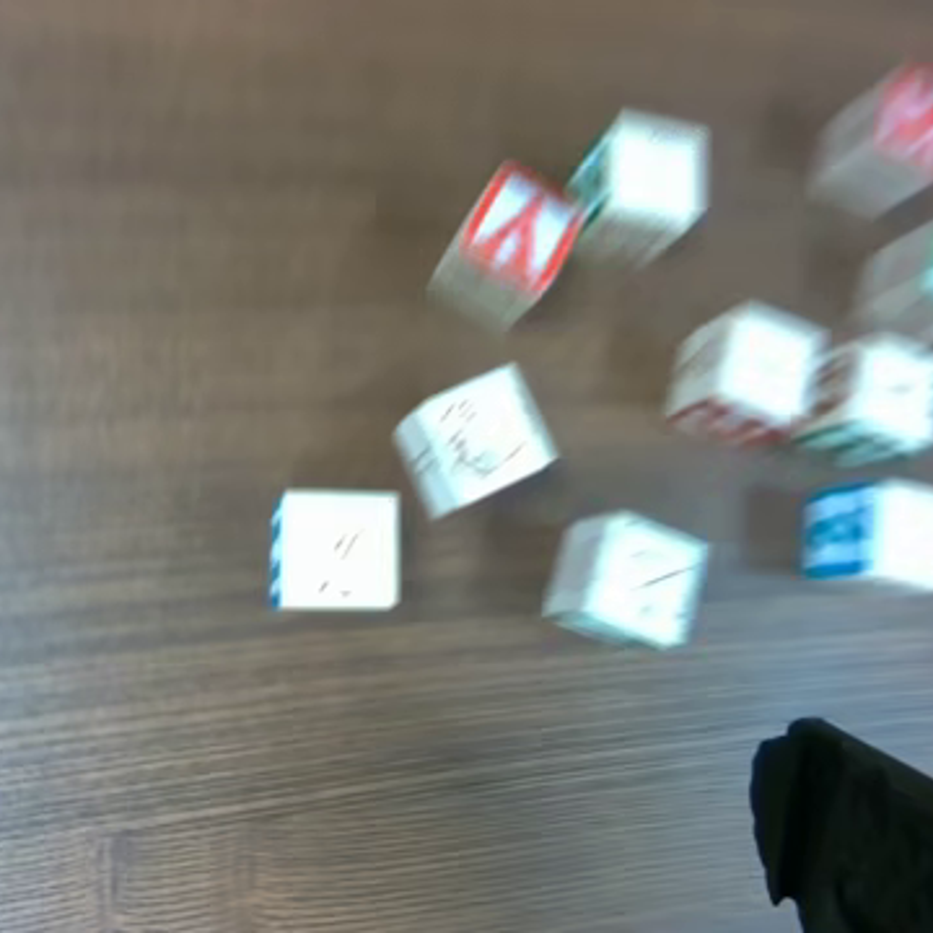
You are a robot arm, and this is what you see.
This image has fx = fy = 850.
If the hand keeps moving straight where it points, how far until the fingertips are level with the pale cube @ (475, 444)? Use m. Around 0.137 m.
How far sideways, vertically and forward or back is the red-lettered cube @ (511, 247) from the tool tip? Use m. 0.038 m to the right / 0.023 m up / 0.173 m forward.
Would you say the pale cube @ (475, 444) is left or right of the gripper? Right.
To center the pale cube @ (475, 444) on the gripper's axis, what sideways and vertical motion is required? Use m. 0.026 m to the right / 0.022 m down.
